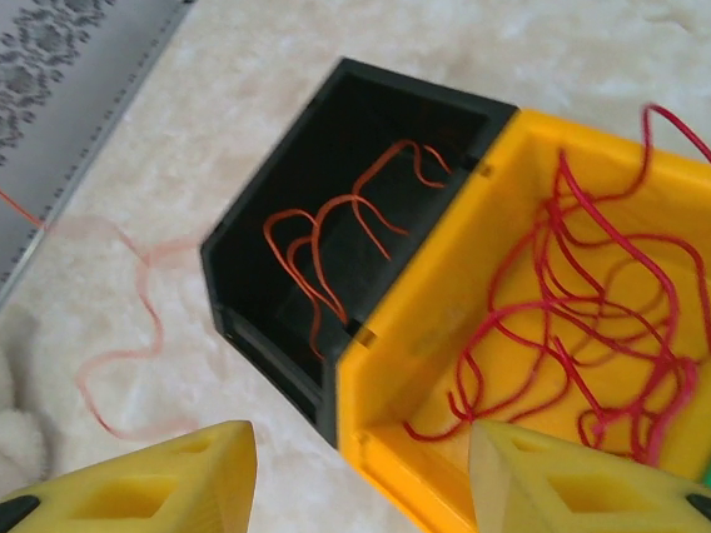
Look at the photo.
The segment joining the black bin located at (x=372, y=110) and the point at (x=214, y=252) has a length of 12.6 cm.
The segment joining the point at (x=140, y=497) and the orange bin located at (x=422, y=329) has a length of 16.1 cm.
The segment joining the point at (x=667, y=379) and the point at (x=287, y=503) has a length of 20.6 cm.
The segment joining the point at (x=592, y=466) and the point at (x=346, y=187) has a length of 26.2 cm.
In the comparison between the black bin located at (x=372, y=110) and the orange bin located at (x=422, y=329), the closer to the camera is the orange bin.
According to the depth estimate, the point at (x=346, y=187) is 31.7 cm from the camera.
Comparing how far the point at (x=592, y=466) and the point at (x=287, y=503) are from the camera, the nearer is the point at (x=592, y=466).
